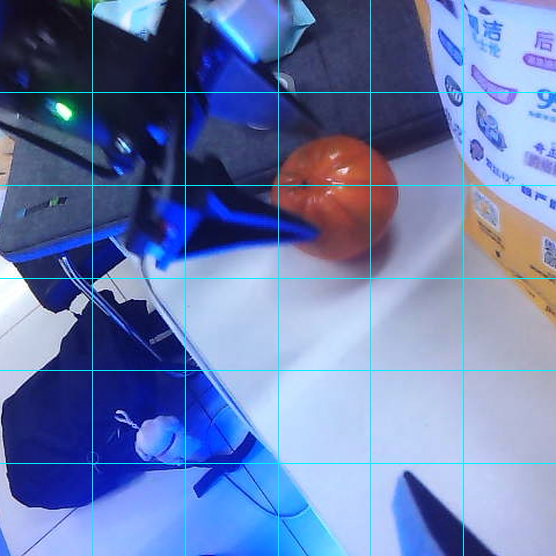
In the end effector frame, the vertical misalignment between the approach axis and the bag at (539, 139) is 29 millimetres up.
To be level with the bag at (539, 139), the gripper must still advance 112 millimetres.
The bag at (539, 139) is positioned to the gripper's right.
